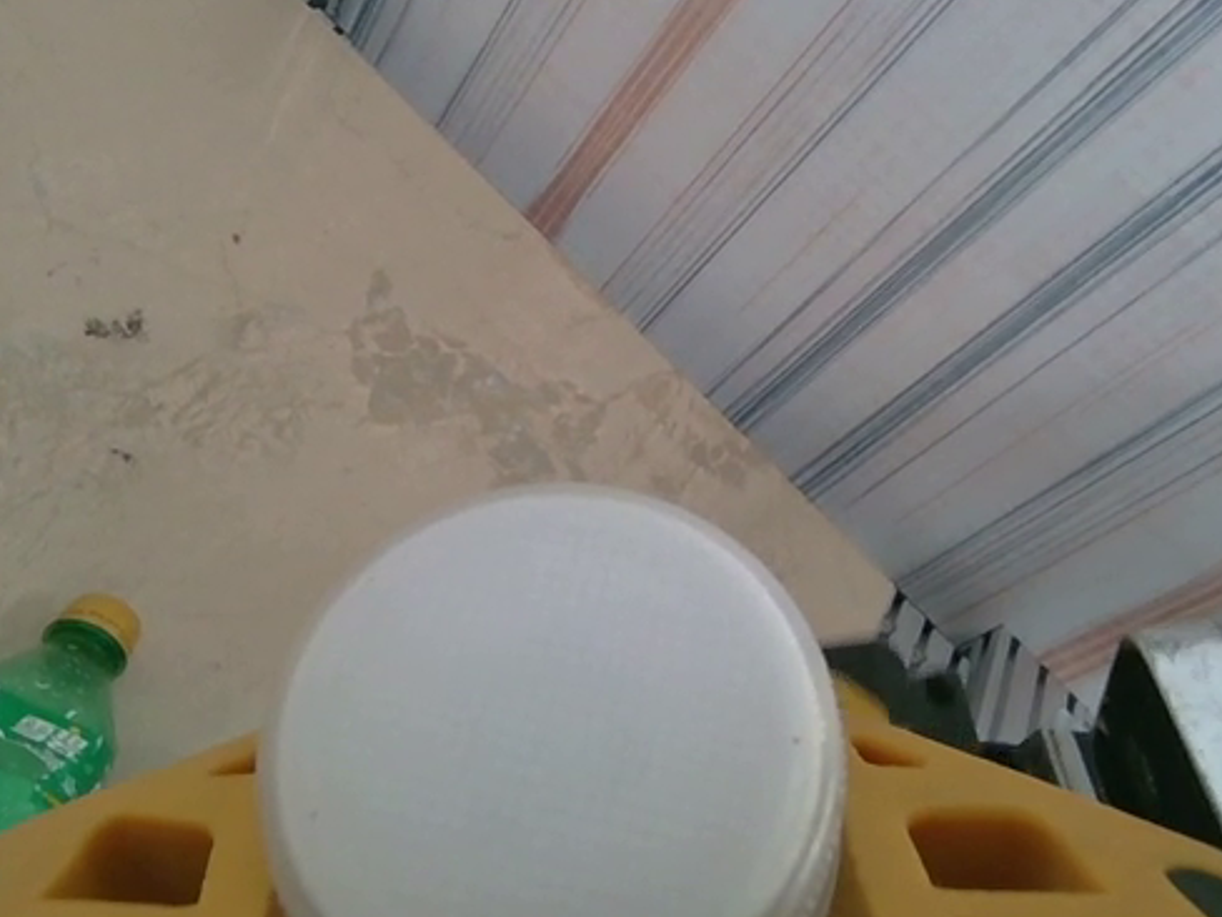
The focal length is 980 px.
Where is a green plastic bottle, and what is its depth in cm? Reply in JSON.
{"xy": [21, 740], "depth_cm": 30.5}
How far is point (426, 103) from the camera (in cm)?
80.1
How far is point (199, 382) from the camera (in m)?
0.48
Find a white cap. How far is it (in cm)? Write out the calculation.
Position in the image: (554, 760)
Opposite edges: (261, 749), (842, 749)
Apparent size = 842 − 261 = 581 px
Real size ≈ 3.7 cm
Distance from the camera = focal length × real size / apparent size = 980 × 3.7 / 581 = 6.2 cm
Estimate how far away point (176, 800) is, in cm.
7.3
